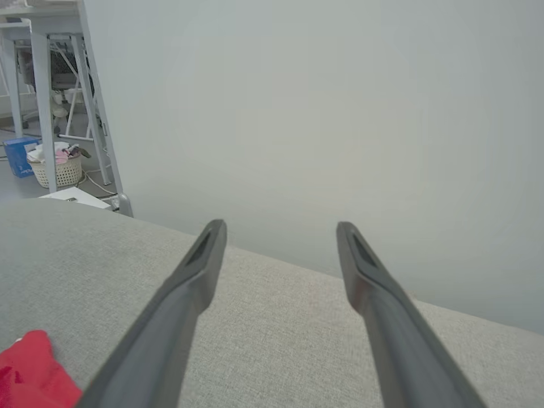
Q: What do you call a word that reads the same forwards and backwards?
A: A palindrome
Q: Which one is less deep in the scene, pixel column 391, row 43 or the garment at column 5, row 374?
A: The garment at column 5, row 374 is closer to the camera.
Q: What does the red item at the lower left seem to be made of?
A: Fabric
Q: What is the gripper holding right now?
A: Nothing
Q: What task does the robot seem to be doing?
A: Possibly handling cloth, but it's unclear
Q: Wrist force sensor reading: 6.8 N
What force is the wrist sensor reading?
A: The wrist force sensor reads 6.8 N.
